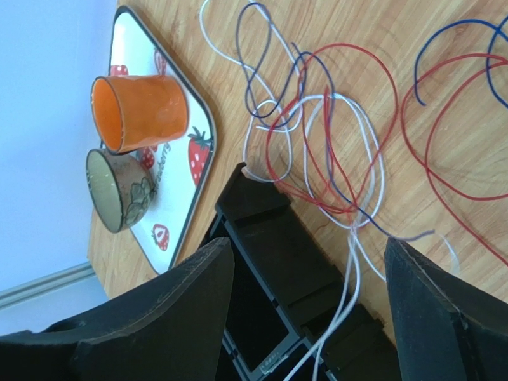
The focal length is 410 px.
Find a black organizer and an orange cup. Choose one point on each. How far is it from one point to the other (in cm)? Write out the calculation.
Black organizer: at (287, 280), depth: about 35.7 cm
Orange cup: at (138, 102), depth: about 45.9 cm
Gap in the image plane: about 24.9 cm
Depth gap = 45.9 - 35.7 = 10.2 cm
Total distance = sqrt(gap in the image plane^2 + depth gap^2) = sqrt(24.9^2 + 10.2^2) = 26.9 cm
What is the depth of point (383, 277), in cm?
36.0
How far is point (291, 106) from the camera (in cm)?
38.7
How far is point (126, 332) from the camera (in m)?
0.06
